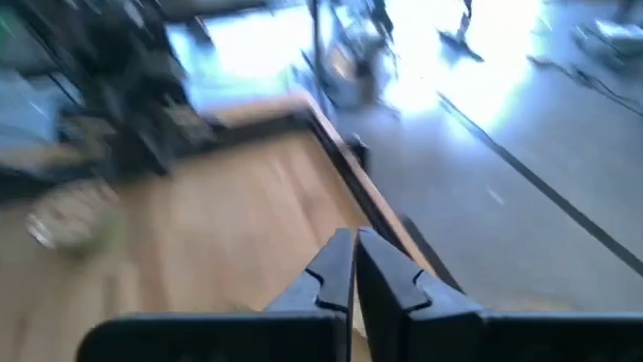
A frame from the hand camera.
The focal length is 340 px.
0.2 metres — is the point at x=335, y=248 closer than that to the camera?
yes
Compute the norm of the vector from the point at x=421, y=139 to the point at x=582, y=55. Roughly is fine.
about 2.0 metres
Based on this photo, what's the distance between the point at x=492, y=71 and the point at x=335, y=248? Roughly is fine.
about 3.1 metres
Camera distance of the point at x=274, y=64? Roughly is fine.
about 2.7 metres
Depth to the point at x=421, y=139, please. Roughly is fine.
about 2.1 metres
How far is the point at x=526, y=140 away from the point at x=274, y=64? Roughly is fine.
about 1.9 metres
